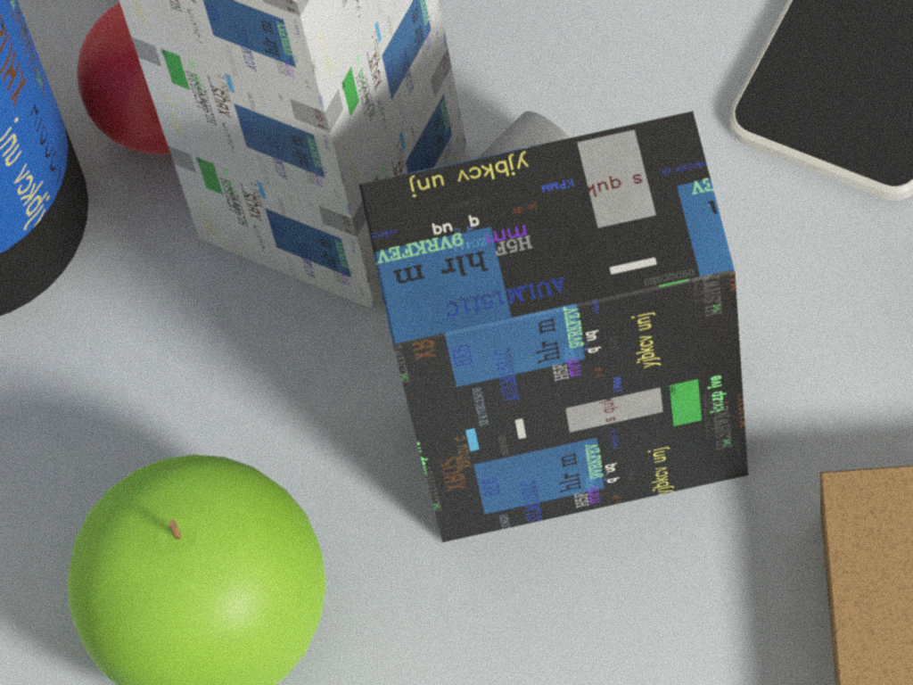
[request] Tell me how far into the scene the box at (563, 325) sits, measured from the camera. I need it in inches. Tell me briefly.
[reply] Approximately 44.6 inches.
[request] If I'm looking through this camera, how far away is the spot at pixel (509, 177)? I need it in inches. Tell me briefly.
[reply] Roughly 45.1 inches.
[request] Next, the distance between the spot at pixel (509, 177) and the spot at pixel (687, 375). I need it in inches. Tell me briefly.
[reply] I'd say 3.6 inches.
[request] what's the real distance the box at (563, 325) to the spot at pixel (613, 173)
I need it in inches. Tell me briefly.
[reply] Estimated: 2.0 inches.
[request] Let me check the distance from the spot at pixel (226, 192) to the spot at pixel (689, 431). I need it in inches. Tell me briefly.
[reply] It's about 7.1 inches.
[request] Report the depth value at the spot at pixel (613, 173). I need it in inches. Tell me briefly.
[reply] I'd estimate 45.0 inches.
